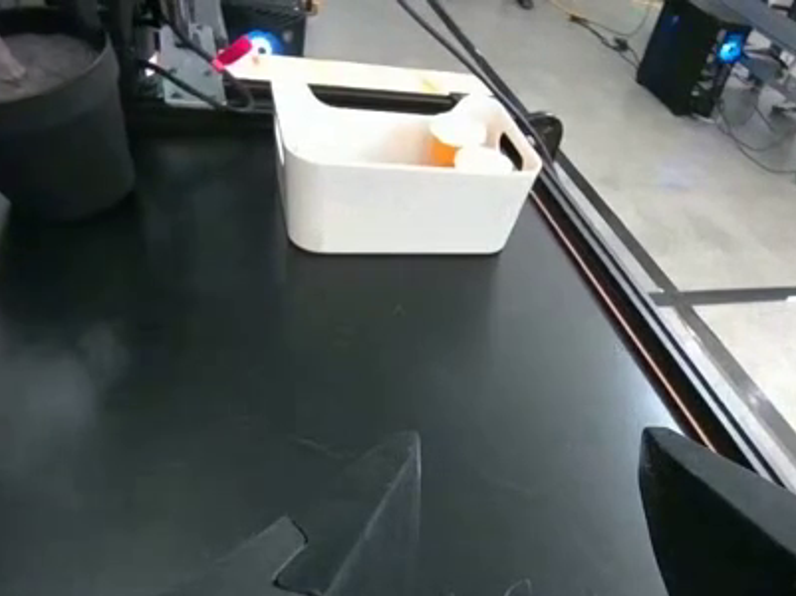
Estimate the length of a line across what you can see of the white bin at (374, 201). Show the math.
Physical size ≈ 18.1 cm
Opposite edges: (280, 165), (530, 184)
Apparent size = √((530 - 280)² + (184 - 165)²) = 251 px
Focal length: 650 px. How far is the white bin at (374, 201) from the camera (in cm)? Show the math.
Distance = focal length · physical size / apparent size = 650 · 18.1 / 251 = 46.9 cm
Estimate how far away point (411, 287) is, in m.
0.486
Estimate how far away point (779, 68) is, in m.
3.368
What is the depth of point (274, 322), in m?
0.425
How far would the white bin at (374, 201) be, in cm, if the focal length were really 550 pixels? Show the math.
Distance = focal length · physical size / apparent size = 550 · 18.1 / 251 = 39.7 cm
